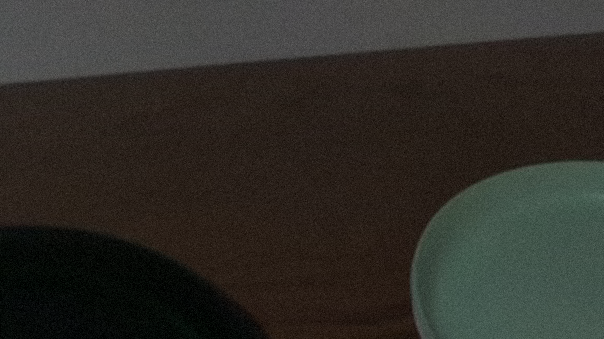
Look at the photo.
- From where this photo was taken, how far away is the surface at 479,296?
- 0.334 m.
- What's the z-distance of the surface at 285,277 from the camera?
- 0.364 m.
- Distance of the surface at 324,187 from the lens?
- 0.435 m.
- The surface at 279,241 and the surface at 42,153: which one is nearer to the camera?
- The surface at 279,241.
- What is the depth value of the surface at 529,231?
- 0.368 m.
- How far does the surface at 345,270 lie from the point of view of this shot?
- 0.364 m.
